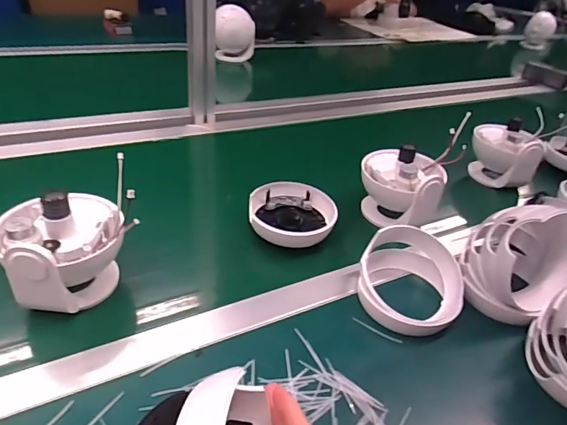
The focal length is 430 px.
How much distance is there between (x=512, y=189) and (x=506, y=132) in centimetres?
10.4

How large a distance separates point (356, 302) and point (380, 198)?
0.174m

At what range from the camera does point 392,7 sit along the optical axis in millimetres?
1832

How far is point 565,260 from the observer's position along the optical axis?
0.473 metres

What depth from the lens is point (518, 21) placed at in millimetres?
1976

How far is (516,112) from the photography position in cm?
81.9

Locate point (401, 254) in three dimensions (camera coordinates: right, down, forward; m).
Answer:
(0.149, 0.053, 0.535)

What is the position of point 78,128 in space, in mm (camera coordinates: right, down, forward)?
(-380, -156, 796)

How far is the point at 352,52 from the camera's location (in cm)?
190.8

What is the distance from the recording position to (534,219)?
17.01 inches

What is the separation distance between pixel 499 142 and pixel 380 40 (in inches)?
43.55

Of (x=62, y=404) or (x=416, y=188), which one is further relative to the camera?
(x=416, y=188)

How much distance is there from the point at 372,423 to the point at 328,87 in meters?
1.843

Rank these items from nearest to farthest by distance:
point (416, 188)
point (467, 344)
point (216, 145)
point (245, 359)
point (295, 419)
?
point (295, 419) → point (245, 359) → point (467, 344) → point (416, 188) → point (216, 145)

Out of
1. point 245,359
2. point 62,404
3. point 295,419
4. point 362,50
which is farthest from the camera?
point 362,50

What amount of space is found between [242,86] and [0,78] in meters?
0.665

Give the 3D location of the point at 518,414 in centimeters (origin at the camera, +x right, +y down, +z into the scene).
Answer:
(21.9, 18.8, 39.3)

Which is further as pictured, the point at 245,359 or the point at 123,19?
the point at 123,19

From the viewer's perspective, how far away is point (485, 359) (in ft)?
1.448

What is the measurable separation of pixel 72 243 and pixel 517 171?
2.201 ft

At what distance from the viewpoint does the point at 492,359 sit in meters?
0.441

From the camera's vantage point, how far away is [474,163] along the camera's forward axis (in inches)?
30.76

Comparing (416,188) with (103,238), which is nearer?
(103,238)
